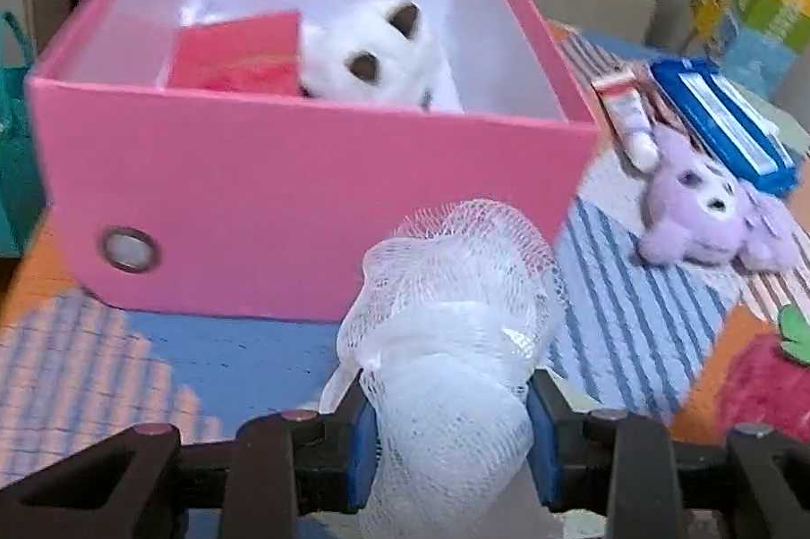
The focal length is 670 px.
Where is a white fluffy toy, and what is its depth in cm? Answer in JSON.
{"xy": [377, 55], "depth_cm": 35.2}
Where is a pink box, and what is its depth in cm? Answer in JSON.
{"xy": [188, 200], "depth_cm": 22.7}
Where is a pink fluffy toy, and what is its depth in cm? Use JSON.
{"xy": [789, 382], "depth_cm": 19.3}
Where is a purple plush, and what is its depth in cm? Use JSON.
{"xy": [705, 216], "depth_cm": 35.2}
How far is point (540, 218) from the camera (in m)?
0.26
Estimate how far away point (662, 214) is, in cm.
36.2
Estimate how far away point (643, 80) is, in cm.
47.7
